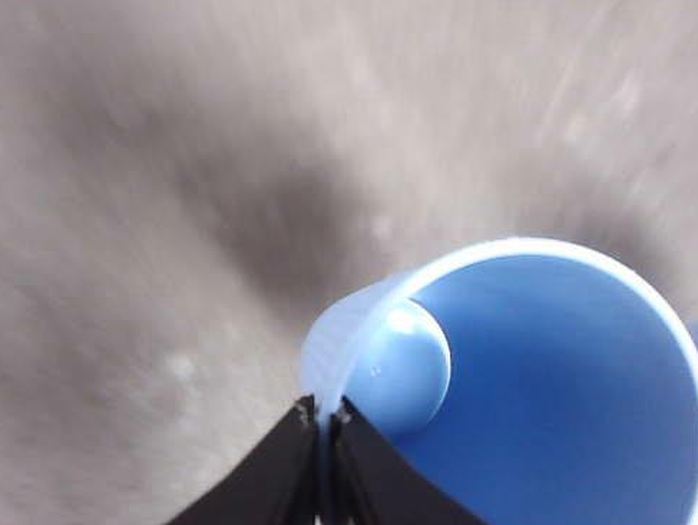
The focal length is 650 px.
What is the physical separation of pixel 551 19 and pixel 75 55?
0.270 m

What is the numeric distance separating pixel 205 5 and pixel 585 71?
22.0 cm

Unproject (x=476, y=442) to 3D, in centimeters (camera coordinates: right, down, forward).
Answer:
(3.8, 5.4, 19.5)

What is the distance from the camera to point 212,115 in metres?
0.347

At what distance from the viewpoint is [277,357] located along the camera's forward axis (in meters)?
0.322

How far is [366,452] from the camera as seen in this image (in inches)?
4.04

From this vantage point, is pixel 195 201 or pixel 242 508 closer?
pixel 242 508

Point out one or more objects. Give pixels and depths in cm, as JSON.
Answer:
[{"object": "cup", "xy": [529, 399], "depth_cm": 18.2}]

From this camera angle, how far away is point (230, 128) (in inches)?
13.65

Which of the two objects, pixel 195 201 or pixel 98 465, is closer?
pixel 98 465

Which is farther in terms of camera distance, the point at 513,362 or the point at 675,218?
the point at 675,218

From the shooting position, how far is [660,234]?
14.59 inches

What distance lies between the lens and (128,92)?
34.2 cm

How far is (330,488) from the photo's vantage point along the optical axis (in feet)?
0.380

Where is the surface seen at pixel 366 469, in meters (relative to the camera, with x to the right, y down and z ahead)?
(0.003, 0.031, 0.097)

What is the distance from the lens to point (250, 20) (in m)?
0.364

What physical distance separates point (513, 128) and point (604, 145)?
0.053 metres

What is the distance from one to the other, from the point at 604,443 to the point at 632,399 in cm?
1.3
